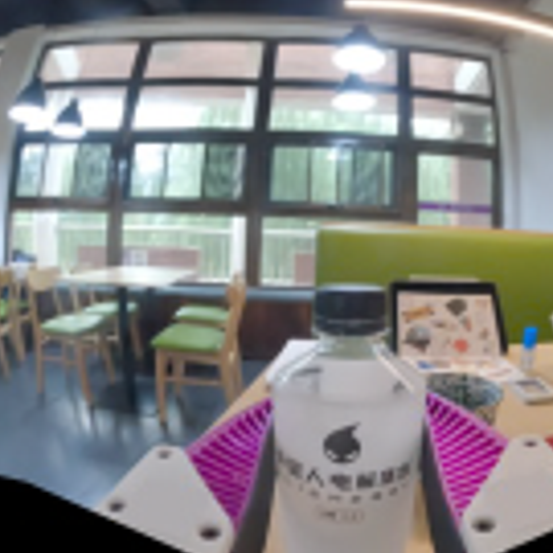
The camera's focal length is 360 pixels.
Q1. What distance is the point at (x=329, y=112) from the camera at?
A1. roughly 10.0 ft

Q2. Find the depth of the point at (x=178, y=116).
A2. roughly 10.2 ft

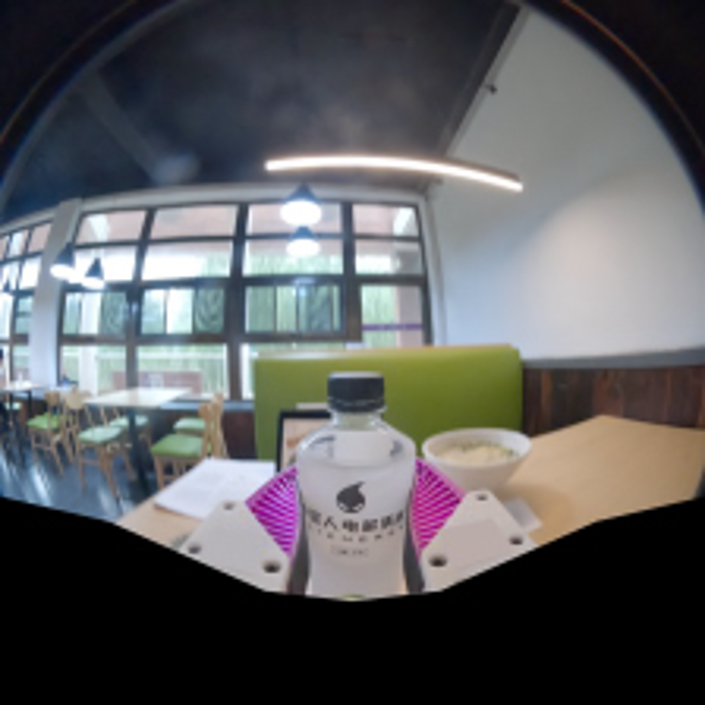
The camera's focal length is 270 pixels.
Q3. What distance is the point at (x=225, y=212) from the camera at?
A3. roughly 9.3 ft

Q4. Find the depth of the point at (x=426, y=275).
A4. roughly 10.6 ft

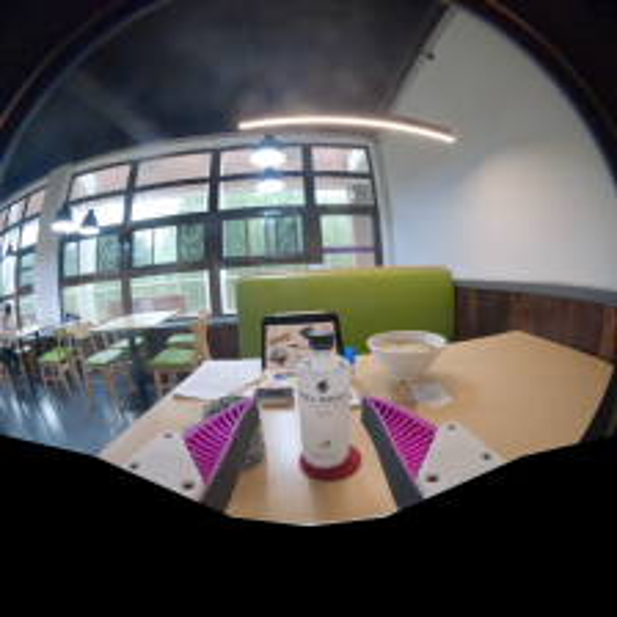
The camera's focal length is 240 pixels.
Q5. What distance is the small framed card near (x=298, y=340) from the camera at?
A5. roughly 2.4 ft

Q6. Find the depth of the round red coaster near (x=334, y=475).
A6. roughly 0.8 ft

